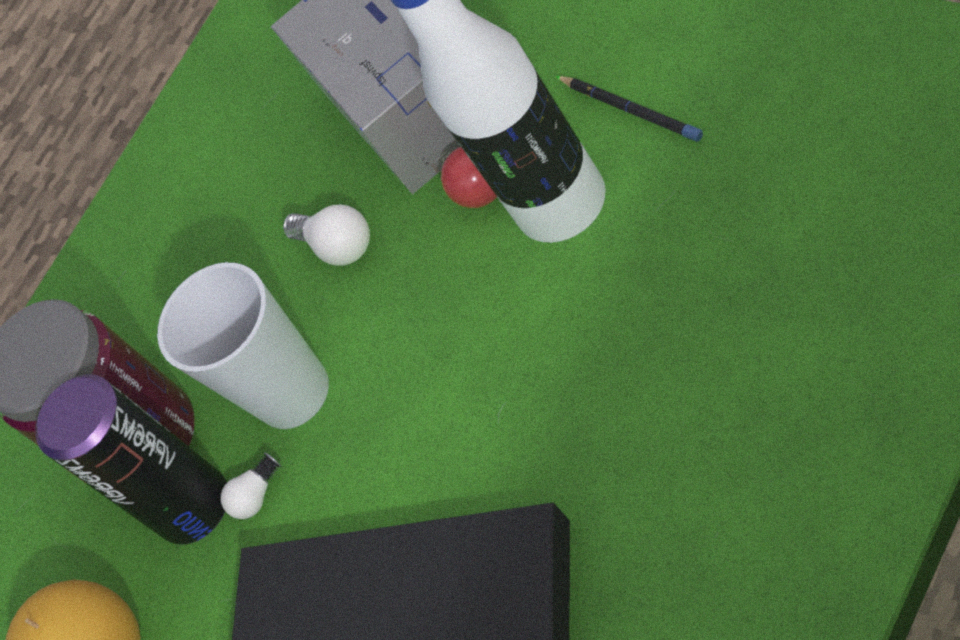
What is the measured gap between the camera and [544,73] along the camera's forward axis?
1.162 metres

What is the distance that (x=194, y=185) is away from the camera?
4.069 feet

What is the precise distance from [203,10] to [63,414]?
4.746 feet

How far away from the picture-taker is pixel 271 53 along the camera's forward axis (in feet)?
4.179

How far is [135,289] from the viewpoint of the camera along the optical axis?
1214 millimetres

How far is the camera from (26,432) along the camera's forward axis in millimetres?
1051

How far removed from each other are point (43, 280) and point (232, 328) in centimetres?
22.6

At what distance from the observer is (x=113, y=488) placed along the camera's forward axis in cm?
102.0

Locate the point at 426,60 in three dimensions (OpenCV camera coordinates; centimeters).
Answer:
(-2.9, -14.1, 97.0)

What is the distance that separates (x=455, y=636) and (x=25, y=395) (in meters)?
0.291

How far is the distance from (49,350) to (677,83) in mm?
416

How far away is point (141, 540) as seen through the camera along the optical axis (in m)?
1.108

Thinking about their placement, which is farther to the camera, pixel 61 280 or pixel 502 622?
pixel 61 280

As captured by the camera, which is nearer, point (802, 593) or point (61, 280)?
point (802, 593)

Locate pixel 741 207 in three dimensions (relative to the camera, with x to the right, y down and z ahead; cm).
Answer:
(15.4, -6.6, 105.1)

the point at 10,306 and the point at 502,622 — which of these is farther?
the point at 10,306

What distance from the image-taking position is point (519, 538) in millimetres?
970
